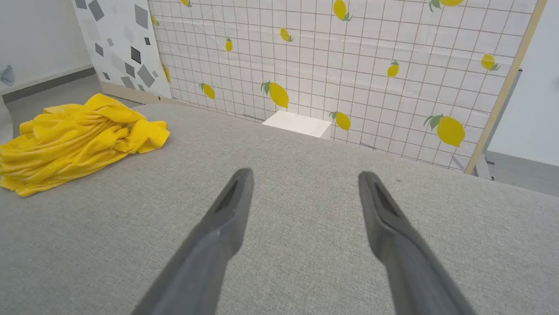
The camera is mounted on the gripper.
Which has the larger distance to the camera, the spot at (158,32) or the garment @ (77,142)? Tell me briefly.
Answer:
Farther: the spot at (158,32)
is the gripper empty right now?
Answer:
yes, there's nothing between its fingers.
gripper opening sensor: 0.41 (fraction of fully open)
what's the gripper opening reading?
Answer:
0.41 of fully open
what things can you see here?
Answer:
there's a crumpled cloth, a gray surface, a patterned divider with lemons on it, a small white flat thing by the divider, and two gripper fingers.
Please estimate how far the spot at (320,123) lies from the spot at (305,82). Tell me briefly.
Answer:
Looks like 15.4 cm.
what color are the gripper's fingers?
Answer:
they're dark gray or black.
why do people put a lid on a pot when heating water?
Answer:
it keeps the heat in so the water boils faster.
